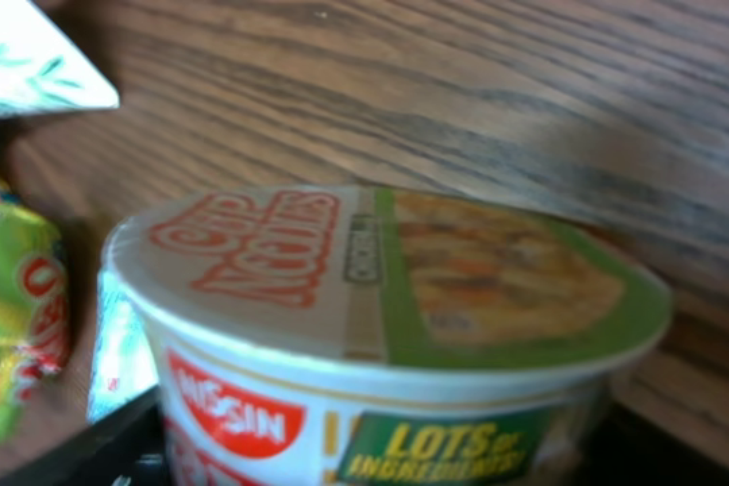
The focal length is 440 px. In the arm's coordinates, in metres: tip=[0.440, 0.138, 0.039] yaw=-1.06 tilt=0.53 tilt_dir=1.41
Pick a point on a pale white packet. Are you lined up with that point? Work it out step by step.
Pale white packet: pixel (18, 72)
Spot straight below the gripper: (434, 339)
Error right in the picture ~ -0.176 m
Error up in the picture ~ 0.094 m
Picture right, in the arm's axes = (cos(yaw), sin(yaw)) = (cos(-1.06), sin(-1.06)) = (0.489, -0.872)
Picture up, in the arm's axes = (-sin(yaw), cos(yaw)) = (0.872, 0.489)
Move = error right * picture right + error up * picture up = -0.176 * (0.489, -0.872) + 0.094 * (0.872, 0.489) = (-0.004, 0.199) m
New position = tip + move = (0.440, 0.138) + (-0.004, 0.199) = (0.436, 0.337) m
Distance to move = sqrt((-0.004)**2 + 0.199**2) = 0.199 m
Lined up (within 0.02 m)? 0.199 >= 0.02, so no
